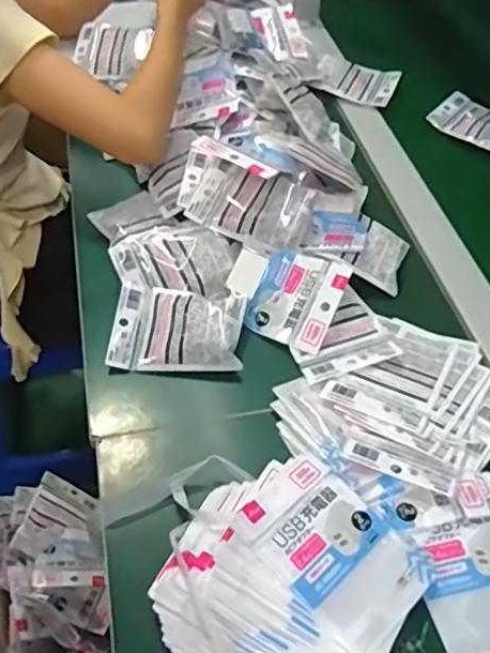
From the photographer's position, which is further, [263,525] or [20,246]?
[20,246]

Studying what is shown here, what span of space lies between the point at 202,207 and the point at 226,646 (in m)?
0.443

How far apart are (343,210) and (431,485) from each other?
1.081 ft

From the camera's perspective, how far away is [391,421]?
58.3 centimetres

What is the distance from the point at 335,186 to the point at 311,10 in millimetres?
479

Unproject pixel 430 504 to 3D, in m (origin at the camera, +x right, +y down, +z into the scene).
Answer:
(0.157, 0.151, 0.544)

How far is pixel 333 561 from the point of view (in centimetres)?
50.0

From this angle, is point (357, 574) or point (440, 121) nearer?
point (357, 574)

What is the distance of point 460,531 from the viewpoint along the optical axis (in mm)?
535

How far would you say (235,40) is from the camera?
0.882m

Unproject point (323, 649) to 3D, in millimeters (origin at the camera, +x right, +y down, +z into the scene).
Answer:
(57, 235, 465)

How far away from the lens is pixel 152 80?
72.0 centimetres

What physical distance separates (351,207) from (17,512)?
0.617 m

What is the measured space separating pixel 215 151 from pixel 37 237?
36.6cm

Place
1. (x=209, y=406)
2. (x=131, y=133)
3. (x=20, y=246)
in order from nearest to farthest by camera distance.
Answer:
1. (x=131, y=133)
2. (x=20, y=246)
3. (x=209, y=406)

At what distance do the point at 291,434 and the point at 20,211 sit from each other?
0.531m

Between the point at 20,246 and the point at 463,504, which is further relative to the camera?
the point at 20,246

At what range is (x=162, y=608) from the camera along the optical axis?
475 mm

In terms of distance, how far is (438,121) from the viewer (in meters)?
0.908

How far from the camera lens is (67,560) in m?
0.816

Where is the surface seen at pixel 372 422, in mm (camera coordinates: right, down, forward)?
(116, 87, 582)

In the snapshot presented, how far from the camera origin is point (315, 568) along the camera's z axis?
49.4 cm

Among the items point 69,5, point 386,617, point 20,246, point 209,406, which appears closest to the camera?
point 386,617
